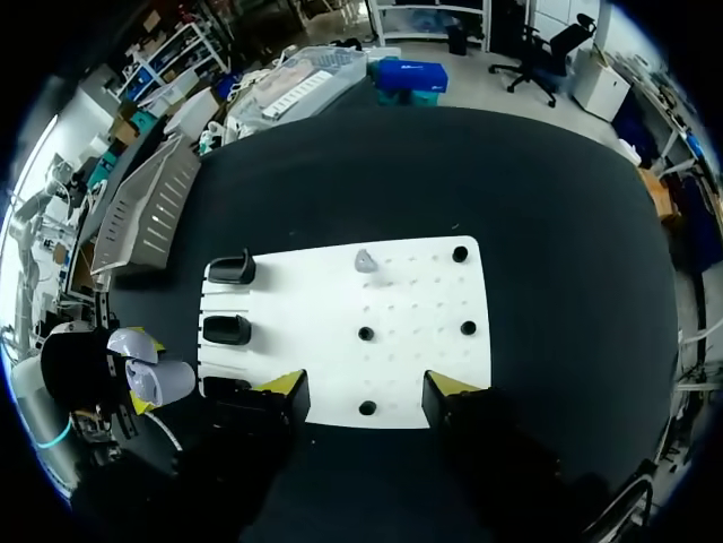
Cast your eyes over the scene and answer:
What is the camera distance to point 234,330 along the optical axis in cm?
18.3

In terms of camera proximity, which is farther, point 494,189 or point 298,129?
point 298,129

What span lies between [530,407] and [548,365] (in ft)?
0.133

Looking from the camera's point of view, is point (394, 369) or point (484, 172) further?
point (484, 172)

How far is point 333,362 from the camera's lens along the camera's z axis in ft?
0.620

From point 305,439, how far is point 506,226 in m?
0.278

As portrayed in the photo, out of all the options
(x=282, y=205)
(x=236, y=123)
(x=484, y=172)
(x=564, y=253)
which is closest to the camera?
(x=564, y=253)

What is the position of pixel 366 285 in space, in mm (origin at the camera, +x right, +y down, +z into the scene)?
(0, 1, 200)

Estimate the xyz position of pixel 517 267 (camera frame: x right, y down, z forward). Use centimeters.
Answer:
(13.8, -1.5, 18.6)

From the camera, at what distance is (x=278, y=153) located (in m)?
0.283

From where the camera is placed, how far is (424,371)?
0.174 m

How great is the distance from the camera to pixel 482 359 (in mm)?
167

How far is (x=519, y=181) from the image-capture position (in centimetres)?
20.7

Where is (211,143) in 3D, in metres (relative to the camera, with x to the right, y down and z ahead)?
(-0.573, -0.522, 0.630)

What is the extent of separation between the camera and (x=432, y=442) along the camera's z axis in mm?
164

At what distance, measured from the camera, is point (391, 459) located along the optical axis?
166mm

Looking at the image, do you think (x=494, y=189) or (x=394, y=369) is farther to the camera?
(x=494, y=189)

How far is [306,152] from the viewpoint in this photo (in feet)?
0.889

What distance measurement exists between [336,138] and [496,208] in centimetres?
21.4

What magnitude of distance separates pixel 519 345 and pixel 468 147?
0.221 meters

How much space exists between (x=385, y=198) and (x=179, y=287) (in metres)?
0.300

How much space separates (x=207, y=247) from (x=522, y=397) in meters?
0.393

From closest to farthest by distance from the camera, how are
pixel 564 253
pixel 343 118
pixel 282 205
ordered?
pixel 564 253 < pixel 282 205 < pixel 343 118
